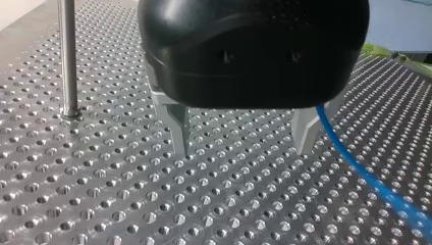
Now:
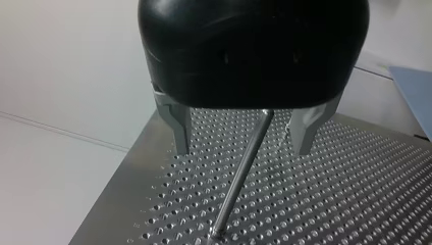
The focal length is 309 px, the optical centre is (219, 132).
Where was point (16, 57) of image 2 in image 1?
out of view
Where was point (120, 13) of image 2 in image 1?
out of view
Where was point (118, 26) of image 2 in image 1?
out of view
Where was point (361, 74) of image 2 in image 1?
out of view
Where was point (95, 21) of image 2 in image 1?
out of view
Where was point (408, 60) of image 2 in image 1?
out of view
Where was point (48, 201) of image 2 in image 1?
out of view
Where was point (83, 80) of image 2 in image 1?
out of view
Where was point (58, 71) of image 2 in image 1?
out of view
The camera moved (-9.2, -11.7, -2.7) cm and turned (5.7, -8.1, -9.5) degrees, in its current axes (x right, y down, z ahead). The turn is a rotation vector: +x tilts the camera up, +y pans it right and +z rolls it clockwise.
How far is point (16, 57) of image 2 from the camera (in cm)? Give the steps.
Match in image 1: out of view, so can't triangulate
Depth by eye ≈ 127.1 cm
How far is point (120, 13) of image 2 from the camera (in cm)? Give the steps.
Match in image 1: out of view, so can't triangulate
Depth by eye ≈ 114.2 cm
